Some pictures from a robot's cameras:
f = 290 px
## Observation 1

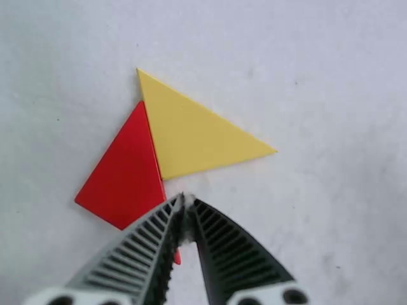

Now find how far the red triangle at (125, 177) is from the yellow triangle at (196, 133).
roughly 4.6 cm
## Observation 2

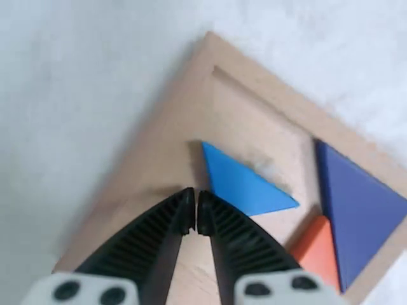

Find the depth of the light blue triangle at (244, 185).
roughly 12.2 cm
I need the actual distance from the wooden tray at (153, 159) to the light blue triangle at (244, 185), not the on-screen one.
roughly 4.1 cm
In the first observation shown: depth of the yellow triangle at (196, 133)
roughly 15.7 cm
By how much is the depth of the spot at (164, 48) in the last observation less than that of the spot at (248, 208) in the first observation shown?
3.5 cm
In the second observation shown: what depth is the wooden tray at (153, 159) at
roughly 12.7 cm
